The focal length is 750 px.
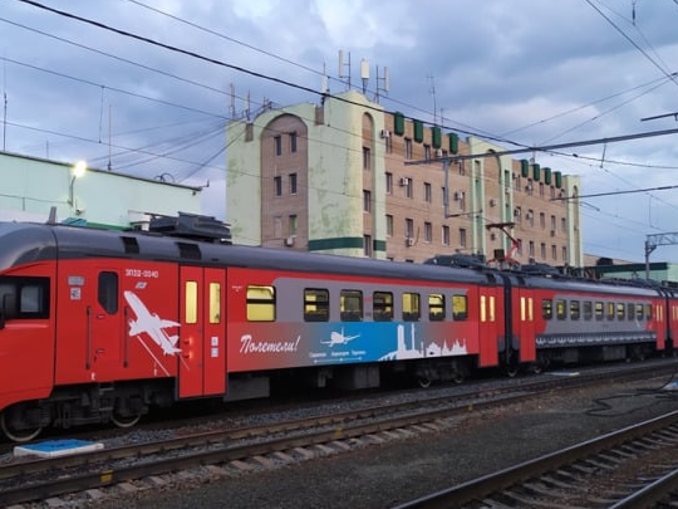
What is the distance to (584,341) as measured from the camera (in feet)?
89.8

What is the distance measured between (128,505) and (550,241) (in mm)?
64355

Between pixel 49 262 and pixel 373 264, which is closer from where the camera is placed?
pixel 49 262

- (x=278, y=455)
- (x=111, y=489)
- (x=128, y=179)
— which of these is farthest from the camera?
(x=128, y=179)

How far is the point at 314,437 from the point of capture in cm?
1076

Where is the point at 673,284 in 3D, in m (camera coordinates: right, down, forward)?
(17.82, 1.61, 41.38)

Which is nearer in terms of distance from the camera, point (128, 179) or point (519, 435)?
point (519, 435)

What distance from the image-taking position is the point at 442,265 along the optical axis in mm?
20838

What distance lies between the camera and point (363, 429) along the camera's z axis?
38.4ft

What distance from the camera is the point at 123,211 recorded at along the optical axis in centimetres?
2462

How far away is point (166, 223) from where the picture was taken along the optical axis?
13.4 m

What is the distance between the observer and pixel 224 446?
407 inches

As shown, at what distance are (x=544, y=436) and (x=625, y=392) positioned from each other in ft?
25.8

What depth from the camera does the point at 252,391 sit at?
14.1 metres

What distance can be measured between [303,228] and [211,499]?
3872cm

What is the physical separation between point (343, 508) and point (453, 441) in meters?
4.35

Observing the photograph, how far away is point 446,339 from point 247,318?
7.35 metres

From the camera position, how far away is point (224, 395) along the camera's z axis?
13.5 meters

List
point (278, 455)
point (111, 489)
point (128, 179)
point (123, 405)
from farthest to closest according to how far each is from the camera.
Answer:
point (128, 179), point (123, 405), point (278, 455), point (111, 489)

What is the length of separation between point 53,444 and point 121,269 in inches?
114

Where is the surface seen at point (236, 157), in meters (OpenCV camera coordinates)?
(-6.89, -6.51, 49.85)

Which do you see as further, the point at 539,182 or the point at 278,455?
the point at 539,182

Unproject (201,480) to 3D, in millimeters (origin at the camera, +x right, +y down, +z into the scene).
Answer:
(-1567, 2576, 8409)
